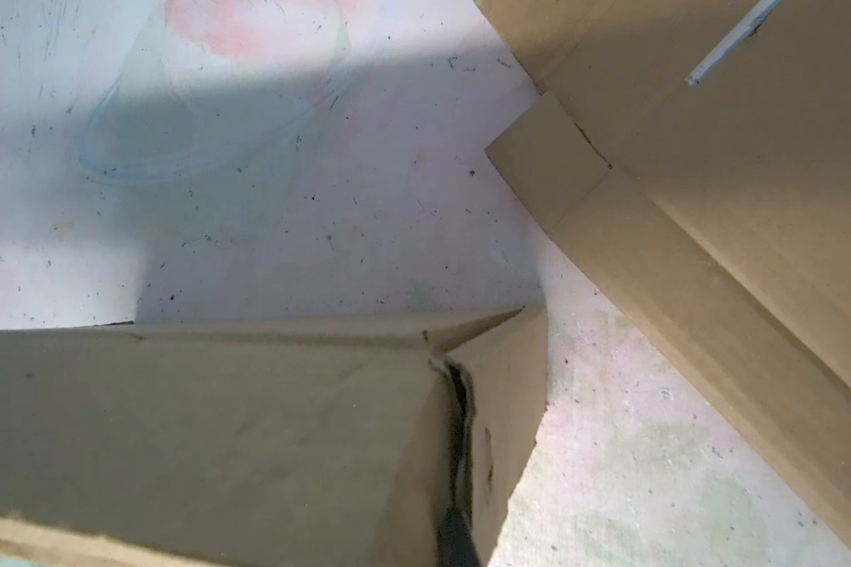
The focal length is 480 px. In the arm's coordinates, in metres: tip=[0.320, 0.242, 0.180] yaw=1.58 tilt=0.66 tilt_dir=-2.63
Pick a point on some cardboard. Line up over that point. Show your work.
Cardboard: pixel (836, 216)
Going straight down, the gripper lands at: (536, 403)
Error right in the image ≈ 0.131 m
Error up in the image ≈ 0.079 m
Image right, in the arm's axes = (cos(yaw), sin(yaw)) = (cos(1.58), sin(1.58)) = (-0.009, 1.000)
Image up, in the arm's axes = (-sin(yaw), cos(yaw)) = (-1.000, -0.009)
Move = error right · image right + error up · image up = 0.131 · (-0.009, 1.000) + 0.079 · (-1.000, -0.009) = (-0.080, 0.130) m
New position = tip + move = (0.320, 0.242) + (-0.080, 0.130) = (0.240, 0.372) m
Distance to move = √((-0.080)² + 0.130²) = 0.153 m
Lined up to begin with (within 0.02 m)? 0.153 ≥ 0.02, so no
